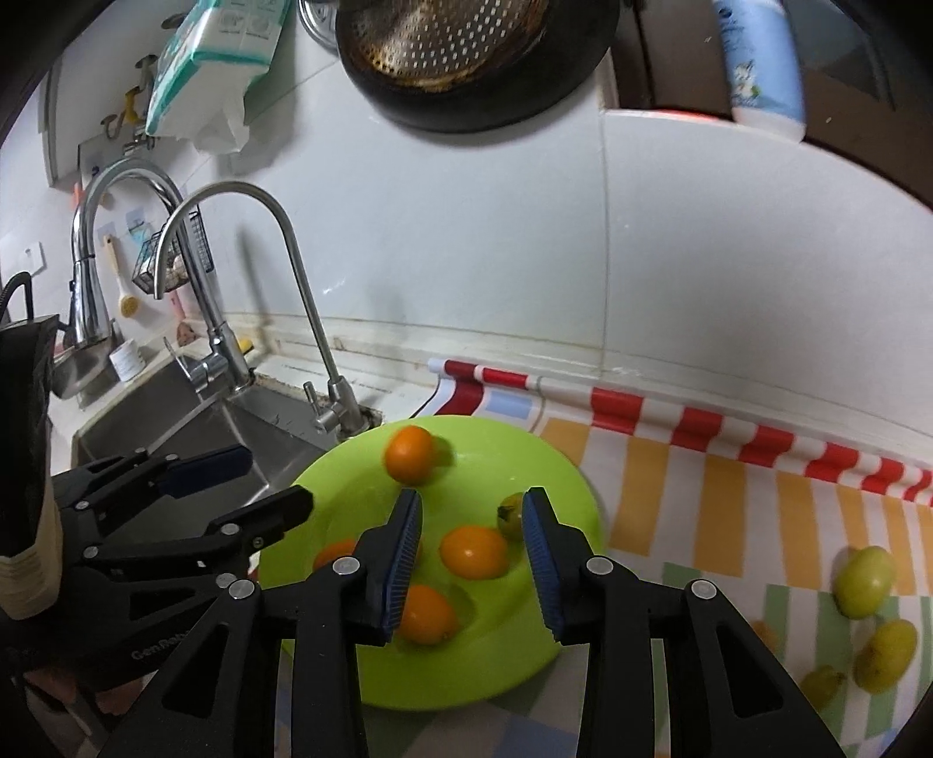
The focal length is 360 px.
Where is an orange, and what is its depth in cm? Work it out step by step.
Position in the image: (409, 453)
Endpoints: (396, 481), (427, 430)
Apparent size = √((427 − 396)² + (481 − 430)²) = 60 px
Real size ≈ 4.2 cm
Distance = focal length × real size ÷ apparent size = 360 × 4.2 ÷ 60 = 25.2 cm
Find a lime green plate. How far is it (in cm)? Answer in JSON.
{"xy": [559, 466], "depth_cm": 23.7}
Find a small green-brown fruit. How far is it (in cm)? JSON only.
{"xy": [510, 515], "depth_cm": 20.0}
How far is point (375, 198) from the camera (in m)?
0.291
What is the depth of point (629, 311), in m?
0.246
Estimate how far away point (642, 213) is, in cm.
19.9
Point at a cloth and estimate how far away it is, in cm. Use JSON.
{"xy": [700, 496], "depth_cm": 21.6}
